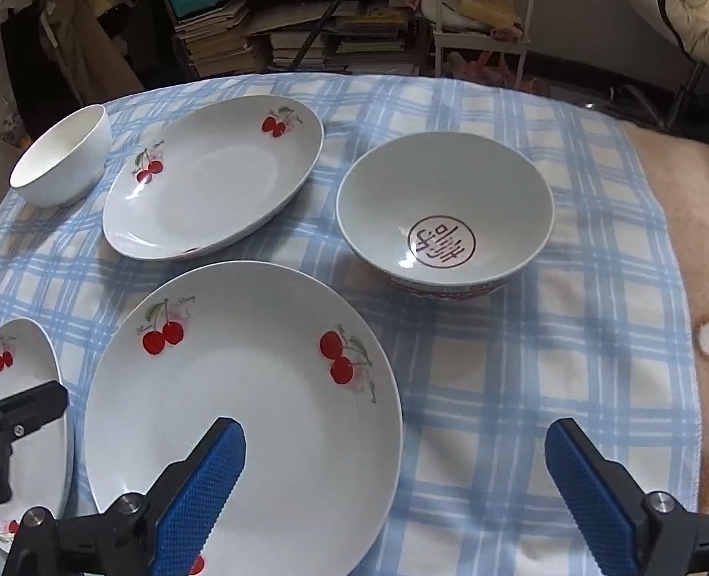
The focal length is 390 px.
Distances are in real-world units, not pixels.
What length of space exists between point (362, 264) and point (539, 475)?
0.154m

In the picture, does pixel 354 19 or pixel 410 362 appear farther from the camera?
pixel 354 19

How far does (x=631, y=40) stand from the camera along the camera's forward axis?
30.99 inches

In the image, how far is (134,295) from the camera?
25.2cm

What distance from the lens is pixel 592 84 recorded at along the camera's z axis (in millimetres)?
966

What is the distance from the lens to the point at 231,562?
15.7 centimetres

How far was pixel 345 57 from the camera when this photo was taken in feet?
3.015

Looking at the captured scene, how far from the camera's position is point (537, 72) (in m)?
1.010

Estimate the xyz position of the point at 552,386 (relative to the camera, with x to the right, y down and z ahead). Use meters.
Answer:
(0.101, 0.050, 0.175)

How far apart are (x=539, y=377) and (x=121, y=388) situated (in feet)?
0.790

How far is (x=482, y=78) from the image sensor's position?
872mm

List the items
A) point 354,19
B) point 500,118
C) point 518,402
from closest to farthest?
point 518,402
point 500,118
point 354,19

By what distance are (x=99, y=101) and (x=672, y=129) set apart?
1.592 metres

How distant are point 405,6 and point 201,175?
840 millimetres

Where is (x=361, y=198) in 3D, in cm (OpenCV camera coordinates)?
(0.4, -5.1, 21.7)

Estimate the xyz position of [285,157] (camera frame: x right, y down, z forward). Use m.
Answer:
(-0.056, -0.104, 0.294)

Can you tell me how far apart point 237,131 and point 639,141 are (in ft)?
1.243

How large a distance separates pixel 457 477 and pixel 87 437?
0.687 feet

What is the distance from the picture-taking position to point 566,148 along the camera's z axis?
266 mm

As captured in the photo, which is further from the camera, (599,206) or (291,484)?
(599,206)

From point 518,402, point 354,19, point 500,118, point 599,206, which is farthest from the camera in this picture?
point 354,19

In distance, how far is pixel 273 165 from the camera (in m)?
0.294

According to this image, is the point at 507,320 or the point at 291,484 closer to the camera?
the point at 291,484
